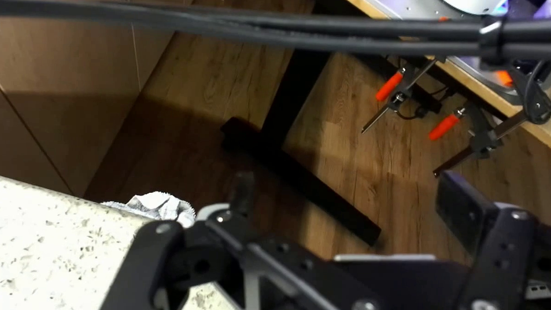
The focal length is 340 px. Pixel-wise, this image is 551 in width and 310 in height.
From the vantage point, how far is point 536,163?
5.375 ft

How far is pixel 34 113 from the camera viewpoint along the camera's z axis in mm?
606

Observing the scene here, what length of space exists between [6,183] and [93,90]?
2.104 ft

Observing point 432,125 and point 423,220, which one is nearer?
point 423,220

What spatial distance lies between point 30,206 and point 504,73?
60.8cm

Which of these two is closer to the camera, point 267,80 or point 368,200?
point 368,200

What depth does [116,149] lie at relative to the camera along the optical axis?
1.108m

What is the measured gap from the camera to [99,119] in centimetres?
88.9

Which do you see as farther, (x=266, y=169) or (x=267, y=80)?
(x=267, y=80)

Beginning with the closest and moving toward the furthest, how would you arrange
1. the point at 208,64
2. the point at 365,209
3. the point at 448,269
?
the point at 448,269 < the point at 365,209 < the point at 208,64

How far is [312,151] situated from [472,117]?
781mm

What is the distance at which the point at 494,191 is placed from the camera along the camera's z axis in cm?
147.8

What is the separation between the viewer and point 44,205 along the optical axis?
234mm

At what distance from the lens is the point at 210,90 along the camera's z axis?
1.330m

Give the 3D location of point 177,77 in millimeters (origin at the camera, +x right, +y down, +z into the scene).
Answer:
(-376, -297, 1309)

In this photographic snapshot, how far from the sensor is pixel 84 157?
0.877m

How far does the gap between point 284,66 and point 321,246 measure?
0.796 meters

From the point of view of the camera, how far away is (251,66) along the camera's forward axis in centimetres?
145.0

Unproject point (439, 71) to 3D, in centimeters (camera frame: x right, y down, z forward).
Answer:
(27.5, -14.0, 55.9)

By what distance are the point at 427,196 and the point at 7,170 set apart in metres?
1.341

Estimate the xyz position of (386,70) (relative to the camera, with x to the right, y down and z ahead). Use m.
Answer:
(0.546, -0.417, 1.645)

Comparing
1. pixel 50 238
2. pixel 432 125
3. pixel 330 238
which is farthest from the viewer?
pixel 432 125

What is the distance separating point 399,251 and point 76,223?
119.4 cm
